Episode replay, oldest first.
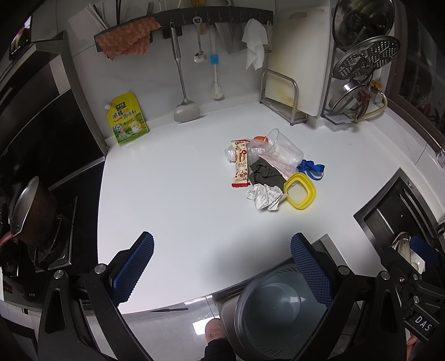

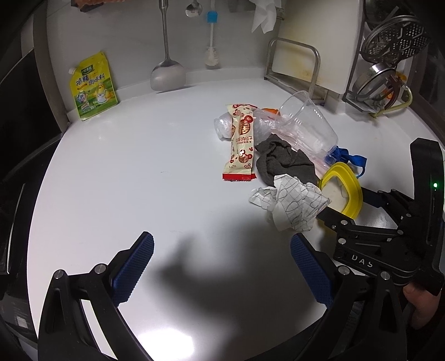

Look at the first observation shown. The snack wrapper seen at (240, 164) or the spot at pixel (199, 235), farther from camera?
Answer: The snack wrapper seen at (240, 164).
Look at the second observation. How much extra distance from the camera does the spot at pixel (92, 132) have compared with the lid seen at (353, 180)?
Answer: 11.6 cm.
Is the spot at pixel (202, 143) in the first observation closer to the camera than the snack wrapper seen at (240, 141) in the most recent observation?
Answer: No.
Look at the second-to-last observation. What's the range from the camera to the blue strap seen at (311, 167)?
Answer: 37.6 cm.
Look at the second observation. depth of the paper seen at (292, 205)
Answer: 12.8 cm.
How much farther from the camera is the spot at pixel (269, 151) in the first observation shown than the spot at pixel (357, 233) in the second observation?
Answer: 31.1 cm.
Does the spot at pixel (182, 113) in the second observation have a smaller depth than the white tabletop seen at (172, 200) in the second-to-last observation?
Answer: Yes.
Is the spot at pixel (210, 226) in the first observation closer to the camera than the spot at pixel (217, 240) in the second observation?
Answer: No.
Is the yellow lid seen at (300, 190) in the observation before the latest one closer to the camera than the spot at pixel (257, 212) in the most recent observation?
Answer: No.
